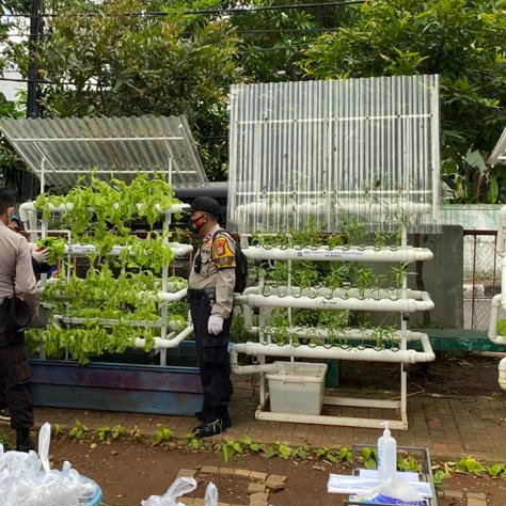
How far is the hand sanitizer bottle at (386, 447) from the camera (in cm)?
274.4
